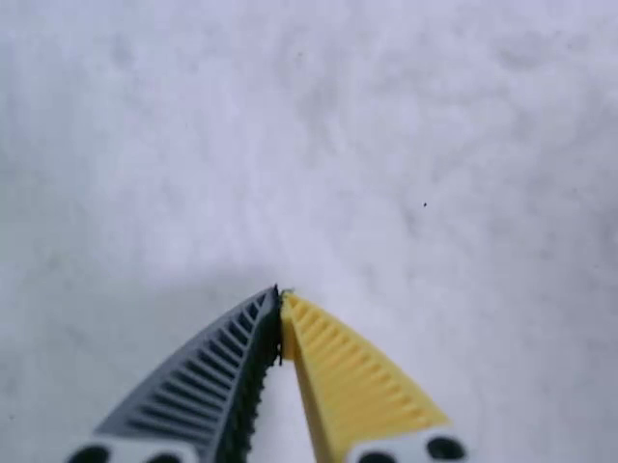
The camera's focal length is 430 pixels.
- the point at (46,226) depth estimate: 5.8 inches
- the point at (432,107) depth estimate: 5.8 inches
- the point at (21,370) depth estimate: 5.6 inches
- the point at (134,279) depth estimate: 5.7 inches
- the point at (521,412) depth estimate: 5.3 inches
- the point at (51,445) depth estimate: 5.5 inches
